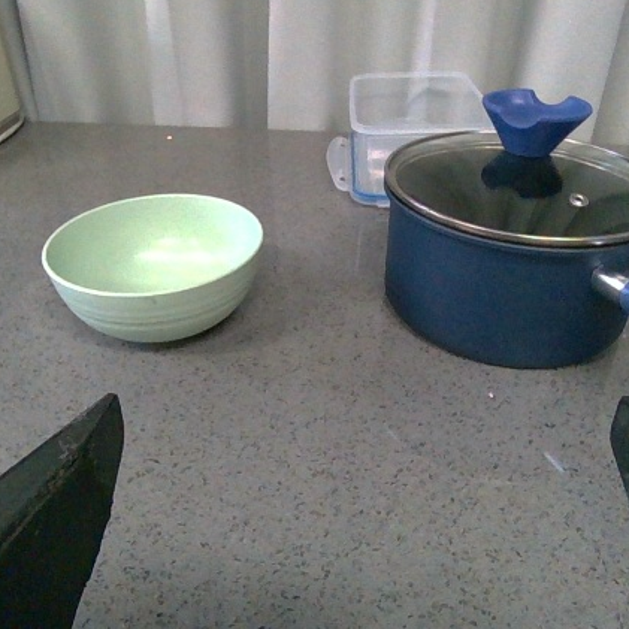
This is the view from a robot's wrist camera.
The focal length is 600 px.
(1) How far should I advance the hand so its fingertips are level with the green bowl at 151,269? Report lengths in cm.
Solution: 28.7
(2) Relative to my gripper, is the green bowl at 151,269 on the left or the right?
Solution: left
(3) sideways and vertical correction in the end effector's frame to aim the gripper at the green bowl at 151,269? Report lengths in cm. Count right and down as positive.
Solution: -11.8, 13.4
